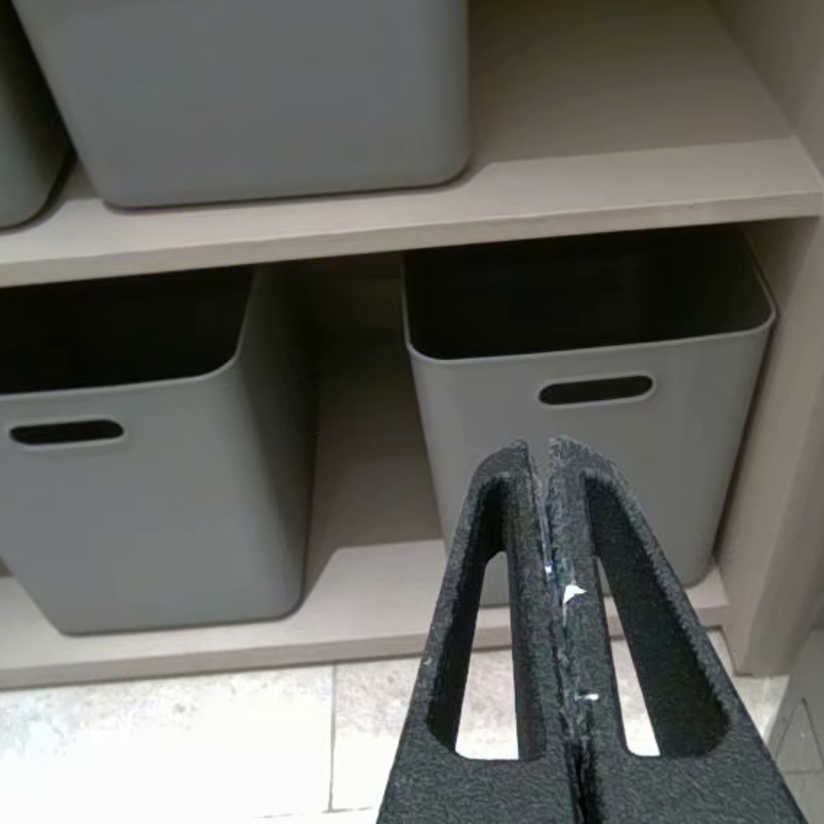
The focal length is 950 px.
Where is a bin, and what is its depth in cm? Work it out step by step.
Location: (251, 87)
Endpoints: (54, 92), (466, 92)
Size in pixels = 466 - 54 = 412 px
Real size: about 22.3 cm
Depth = focal length * real size / size in pixels = 950 * 22.3 / 412 = 51.4 cm
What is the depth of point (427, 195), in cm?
56.7
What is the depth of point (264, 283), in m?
0.736
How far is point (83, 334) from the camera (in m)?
0.917
